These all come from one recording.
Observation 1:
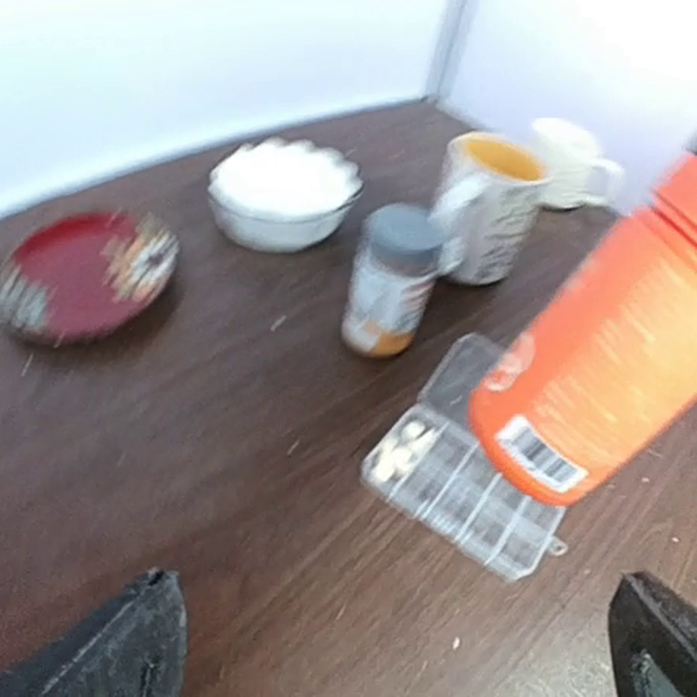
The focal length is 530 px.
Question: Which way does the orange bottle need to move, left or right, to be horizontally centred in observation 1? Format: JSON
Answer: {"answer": "left"}

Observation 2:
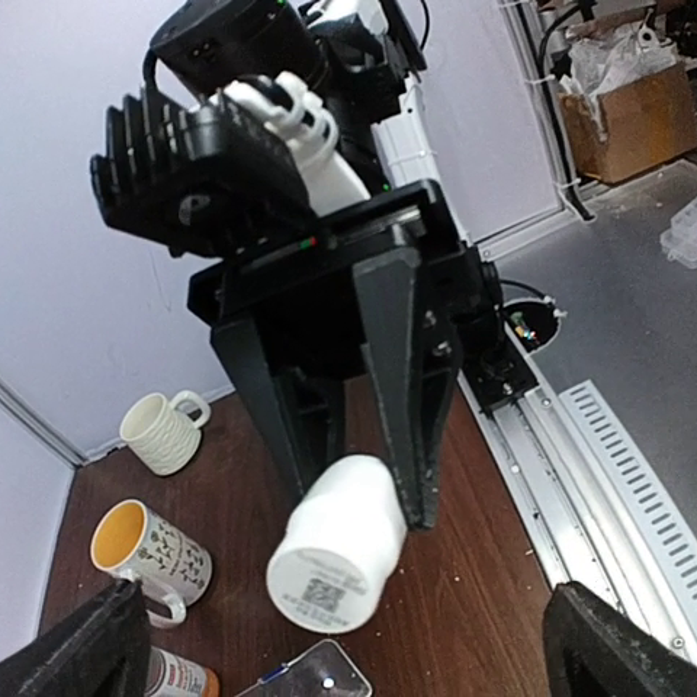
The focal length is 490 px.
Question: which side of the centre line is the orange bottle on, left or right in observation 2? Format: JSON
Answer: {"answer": "left"}

